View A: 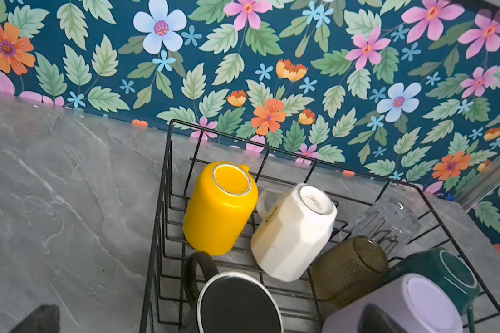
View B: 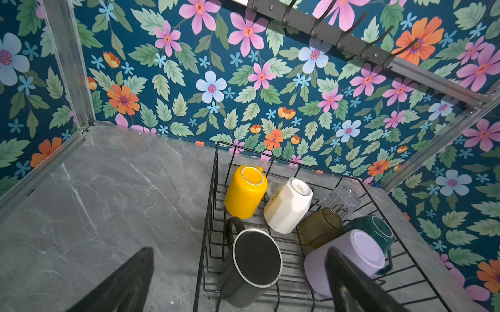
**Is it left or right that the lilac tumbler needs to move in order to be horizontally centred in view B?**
left

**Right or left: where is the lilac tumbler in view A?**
right

